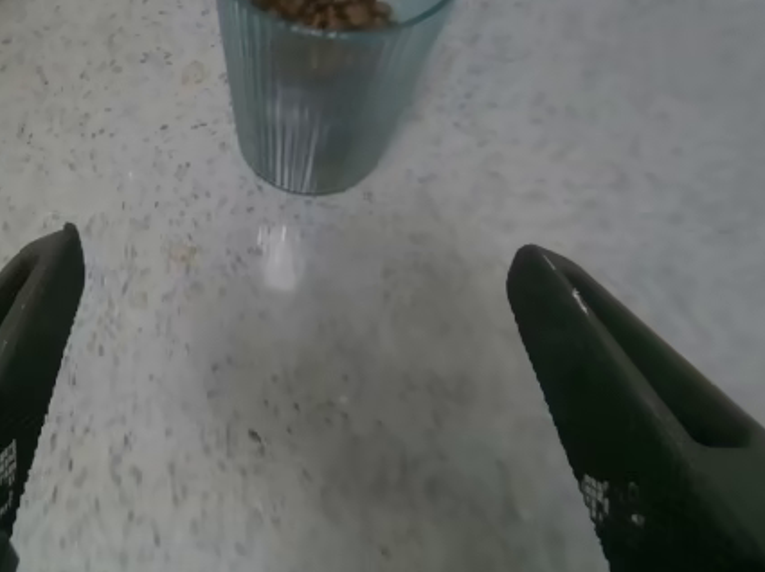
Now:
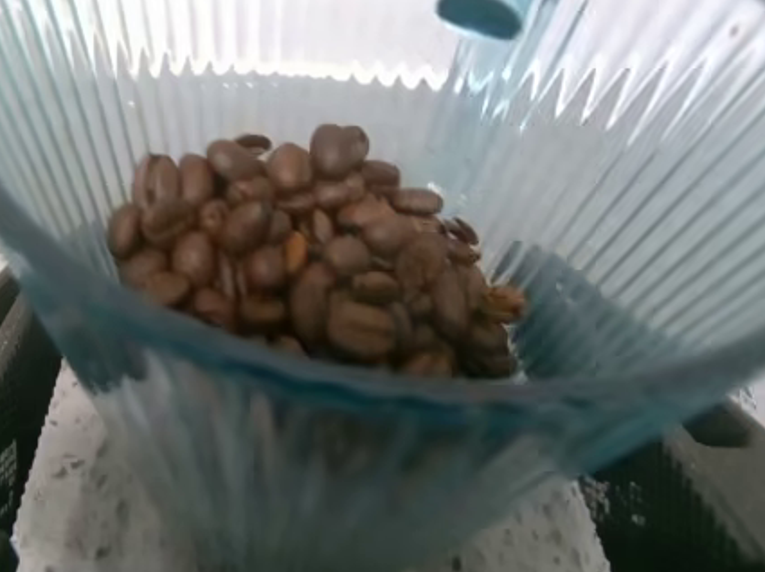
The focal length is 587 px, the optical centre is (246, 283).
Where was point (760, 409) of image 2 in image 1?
[566, 161]
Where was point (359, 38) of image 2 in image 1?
out of view
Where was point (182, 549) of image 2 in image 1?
[246, 165]
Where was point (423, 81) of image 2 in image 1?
out of view
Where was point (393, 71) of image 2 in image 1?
out of view
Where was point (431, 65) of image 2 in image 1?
out of view
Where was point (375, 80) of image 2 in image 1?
out of view
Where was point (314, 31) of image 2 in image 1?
out of view
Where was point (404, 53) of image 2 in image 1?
out of view
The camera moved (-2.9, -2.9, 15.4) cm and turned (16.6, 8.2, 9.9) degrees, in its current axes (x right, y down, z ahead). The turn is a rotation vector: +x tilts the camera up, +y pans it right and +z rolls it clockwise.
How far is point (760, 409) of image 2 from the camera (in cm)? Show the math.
In image 1: (566, 161)
Lens distortion: too large to triangulate
Depth ≈ 15.3 cm
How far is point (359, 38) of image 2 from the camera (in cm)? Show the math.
In image 1: out of view, so can't triangulate
Depth ≈ 14.1 cm
